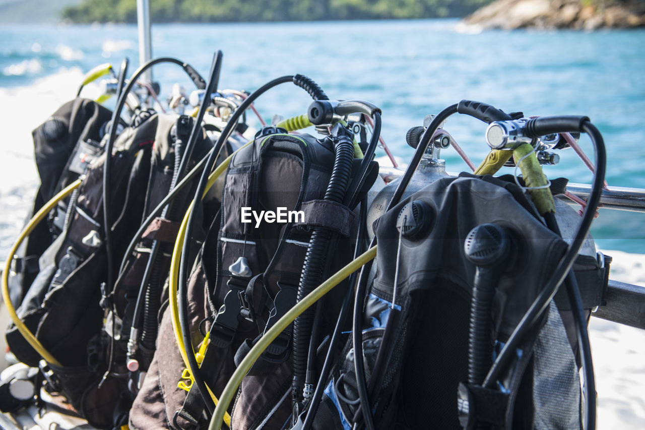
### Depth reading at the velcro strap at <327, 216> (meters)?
Approx. 1.29m

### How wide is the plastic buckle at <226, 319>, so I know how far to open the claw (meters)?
Approx. 0.04m

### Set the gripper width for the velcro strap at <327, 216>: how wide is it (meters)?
Approx. 0.04m

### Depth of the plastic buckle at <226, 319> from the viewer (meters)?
Approx. 1.39m

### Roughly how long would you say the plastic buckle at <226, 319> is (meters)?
Approx. 0.11m

